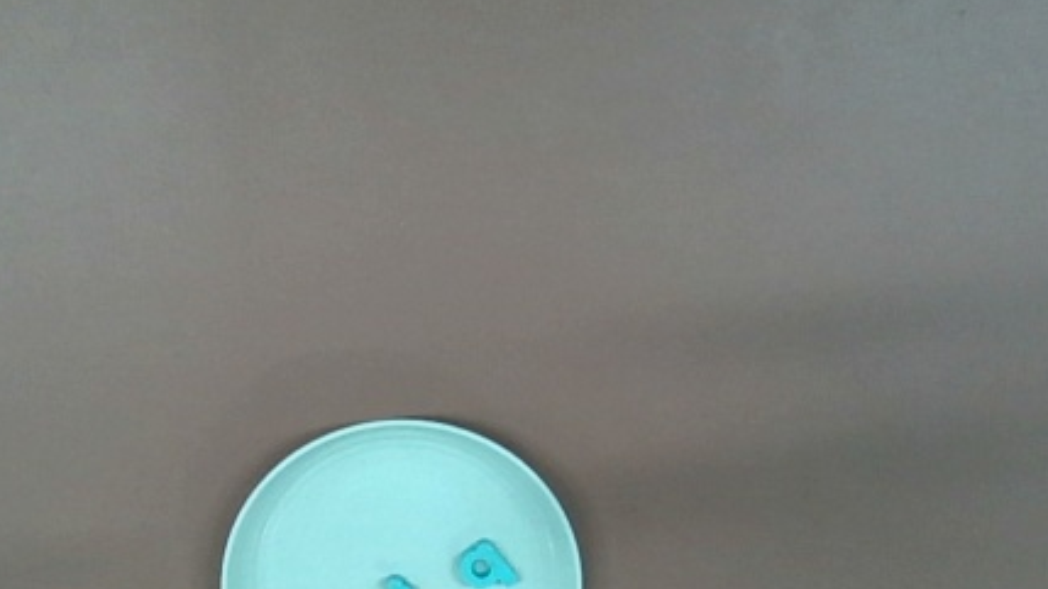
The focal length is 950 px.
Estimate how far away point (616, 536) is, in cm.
53.9
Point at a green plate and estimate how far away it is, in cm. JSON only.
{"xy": [306, 565], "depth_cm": 53.8}
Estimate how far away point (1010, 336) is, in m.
0.510
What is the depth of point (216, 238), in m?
0.497
